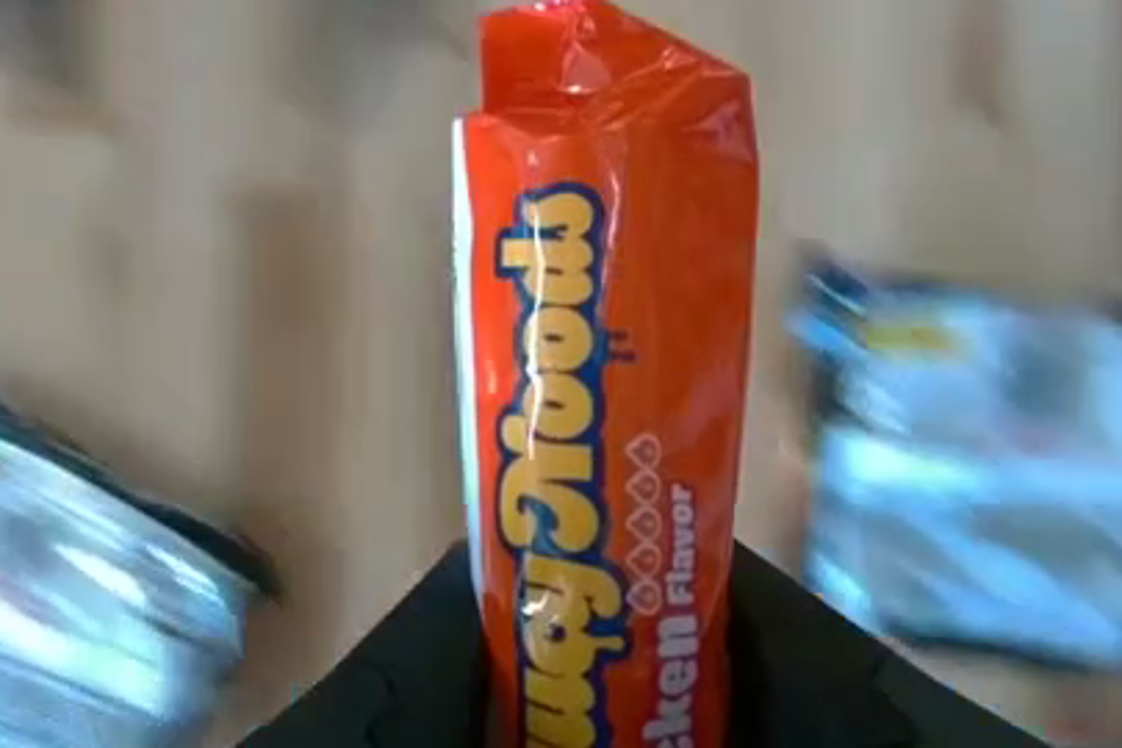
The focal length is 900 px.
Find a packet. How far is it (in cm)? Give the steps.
Pixel: (602, 150)
Edge pixels: (464, 458), (738, 458)
Apparent size = 738 - 464 = 274 px
Real size ~ 2.3 cm
Distance = focal length * real size / apparent size = 900 * 2.3 / 274 = 7.6 cm
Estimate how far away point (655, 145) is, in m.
0.07
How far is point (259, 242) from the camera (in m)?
0.30
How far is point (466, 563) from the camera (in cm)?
9.5
